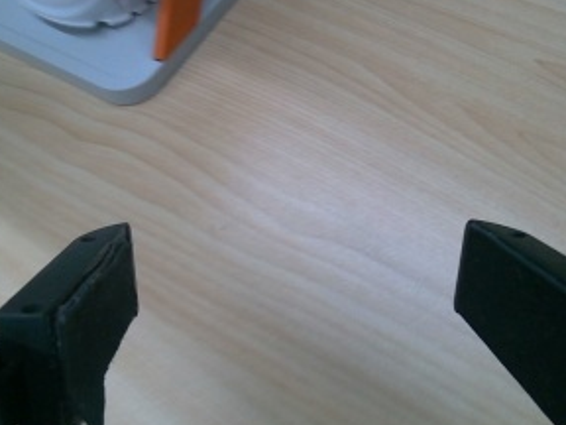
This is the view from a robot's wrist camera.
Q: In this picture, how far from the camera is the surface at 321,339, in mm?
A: Around 188 millimeters
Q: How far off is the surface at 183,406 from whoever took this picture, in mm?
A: Around 176 millimeters
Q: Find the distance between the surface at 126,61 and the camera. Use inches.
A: Around 10 inches
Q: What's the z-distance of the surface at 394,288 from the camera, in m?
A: Around 0.20 meters
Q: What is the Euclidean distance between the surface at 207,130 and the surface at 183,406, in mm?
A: Around 140 millimeters
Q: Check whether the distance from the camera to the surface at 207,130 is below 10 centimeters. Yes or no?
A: No
